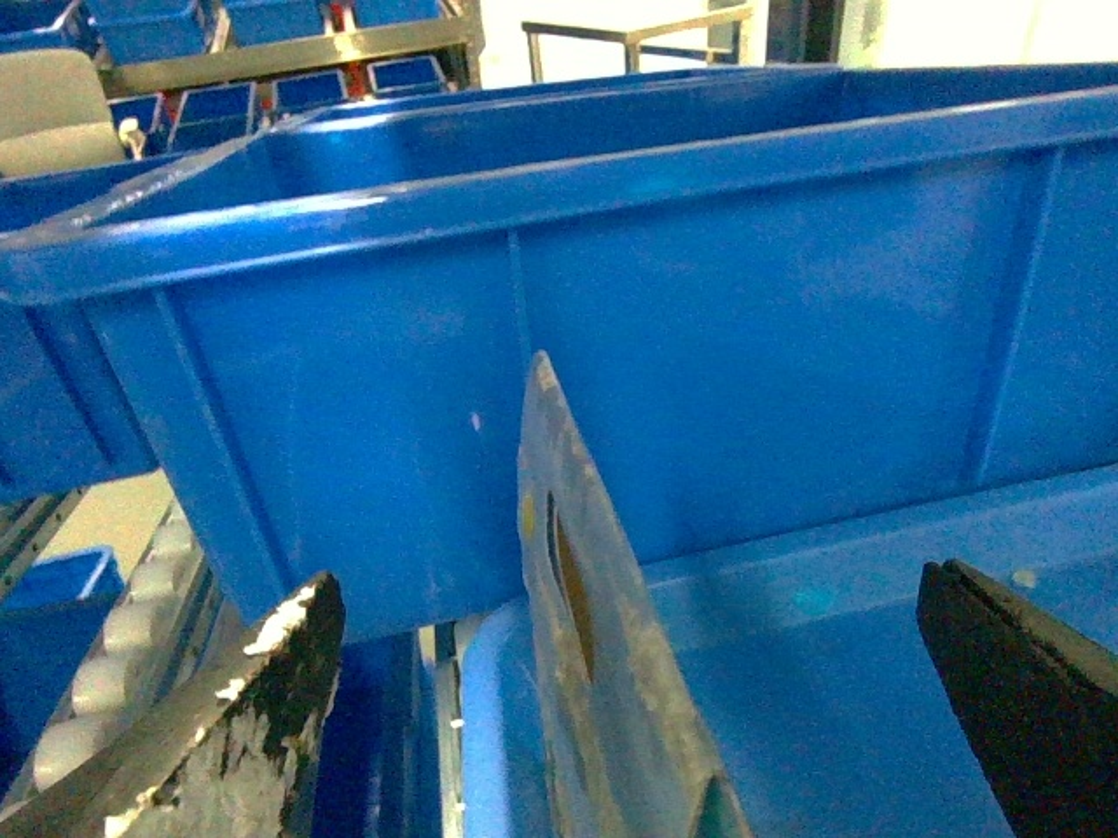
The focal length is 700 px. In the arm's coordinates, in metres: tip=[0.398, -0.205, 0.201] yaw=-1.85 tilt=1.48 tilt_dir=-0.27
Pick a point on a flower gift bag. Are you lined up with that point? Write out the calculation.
Flower gift bag: at (584, 596)
Spot straight below the gripper: (636, 592)
Gap right in the picture ~ -0.009 m
Gap up in the picture ~ 0.012 m
Picture right, in the arm's axes = (cos(yaw), sin(yaw)) = (cos(-1.85), sin(-1.85)) = (-0.276, -0.961)
Picture up, in the arm's axes = (-sin(yaw), cos(yaw)) = (0.961, -0.276)
Move = gap right * picture right + gap up * picture up = -0.009 * (-0.276, -0.961) + 0.012 * (0.961, -0.276) = (0.014, 0.005) m
New position = tip + move = (0.398, -0.205) + (0.014, 0.005) = (0.412, -0.200) m
Distance to move = sqrt(0.014**2 + 0.005**2) = 0.015 m
Lined up (within 0.02 m)? 0.015 < 0.02, so yes
